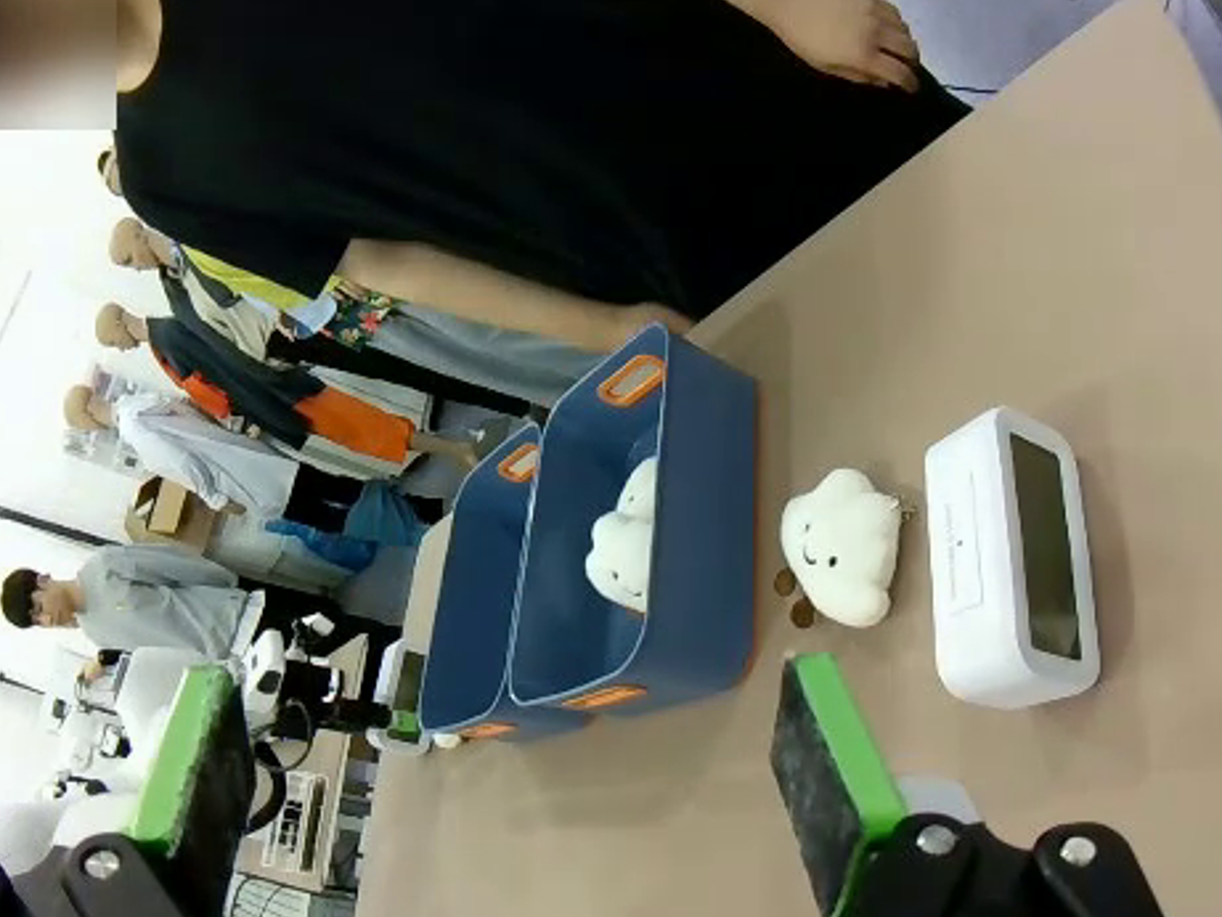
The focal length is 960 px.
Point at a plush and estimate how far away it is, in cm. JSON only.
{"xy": [838, 531], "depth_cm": 55.2}
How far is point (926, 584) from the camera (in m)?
0.526
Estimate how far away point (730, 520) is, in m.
0.672
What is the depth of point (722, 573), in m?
0.652
